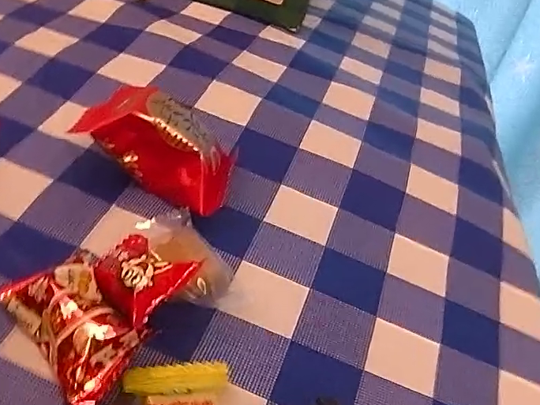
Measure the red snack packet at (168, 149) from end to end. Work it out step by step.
Actual size: about 6.1 cm
Endpoints: (106, 101), (225, 193)
Apparent size = sqrt((225 - 106)^2 + (193 - 101)^2) = 150 px
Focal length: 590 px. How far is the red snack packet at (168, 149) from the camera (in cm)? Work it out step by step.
Depth = focal length * actual size / apparent size = 590 * 6.1 / 150 = 24.0 cm
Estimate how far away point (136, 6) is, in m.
0.357
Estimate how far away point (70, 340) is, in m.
0.170
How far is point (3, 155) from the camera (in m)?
0.236
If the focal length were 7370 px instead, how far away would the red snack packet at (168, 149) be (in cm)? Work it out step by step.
Depth = focal length * actual size / apparent size = 7370 * 6.1 / 150 = 299.7 cm
